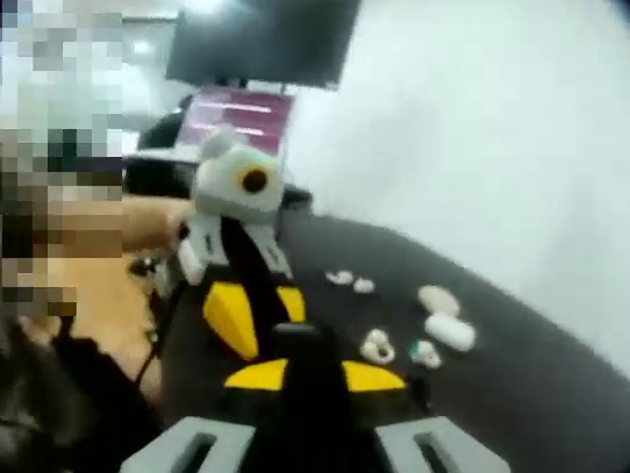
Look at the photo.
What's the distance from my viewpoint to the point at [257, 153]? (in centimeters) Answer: 19.0 centimeters.
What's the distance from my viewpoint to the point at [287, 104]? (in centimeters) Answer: 65.4 centimeters.
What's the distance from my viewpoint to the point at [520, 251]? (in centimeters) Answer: 46.4 centimeters.
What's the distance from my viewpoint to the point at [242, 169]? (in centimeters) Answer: 18.4 centimeters.
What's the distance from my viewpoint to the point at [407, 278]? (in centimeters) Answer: 37.7 centimeters.
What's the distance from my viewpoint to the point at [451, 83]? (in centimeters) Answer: 62.9 centimeters.
